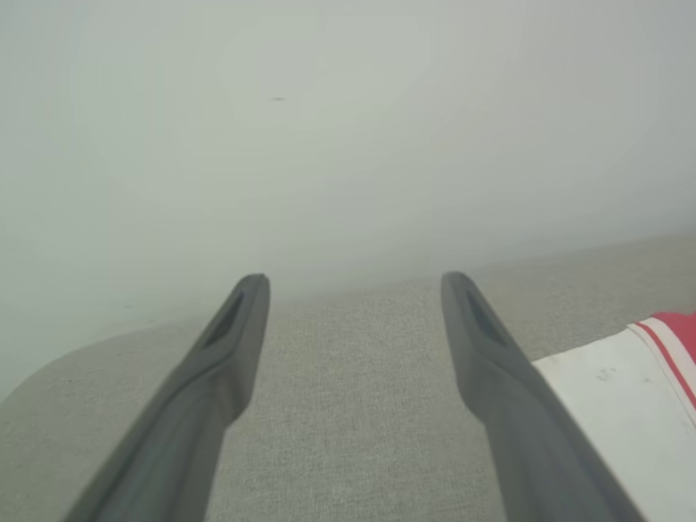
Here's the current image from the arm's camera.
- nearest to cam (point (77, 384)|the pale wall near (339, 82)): point (77, 384)
